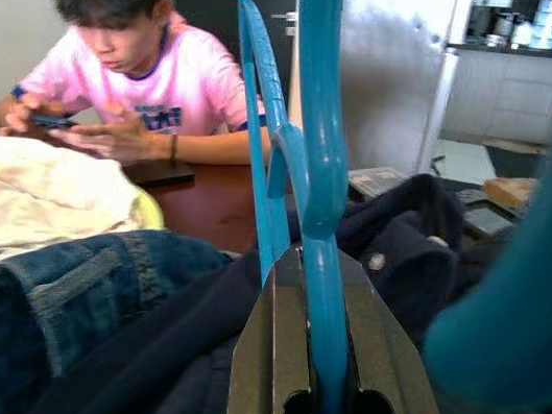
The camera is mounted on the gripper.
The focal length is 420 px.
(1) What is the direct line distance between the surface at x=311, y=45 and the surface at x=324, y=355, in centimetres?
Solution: About 4.9 centimetres apart.
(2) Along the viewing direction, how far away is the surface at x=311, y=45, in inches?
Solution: It's 2.5 inches away.
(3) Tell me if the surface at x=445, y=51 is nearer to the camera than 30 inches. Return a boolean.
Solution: False
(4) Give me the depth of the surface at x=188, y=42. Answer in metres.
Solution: Approximately 0.847 metres.
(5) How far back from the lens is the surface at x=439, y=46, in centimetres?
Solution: Roughly 152.9 centimetres.
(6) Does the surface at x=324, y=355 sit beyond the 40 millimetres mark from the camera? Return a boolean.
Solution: True
